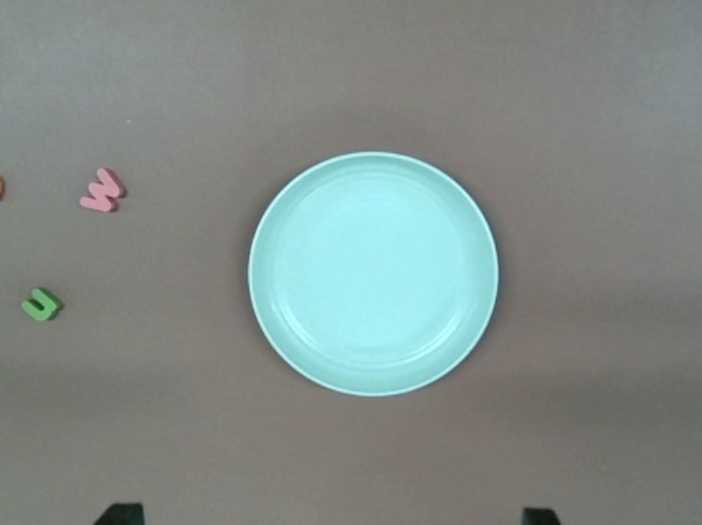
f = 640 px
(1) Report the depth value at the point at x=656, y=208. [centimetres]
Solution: 51.0 cm
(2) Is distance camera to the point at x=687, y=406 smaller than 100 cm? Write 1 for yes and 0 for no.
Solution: 1
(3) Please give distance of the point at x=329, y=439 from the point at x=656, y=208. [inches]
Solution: 13.3 in
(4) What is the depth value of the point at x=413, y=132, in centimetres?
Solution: 51.1 cm
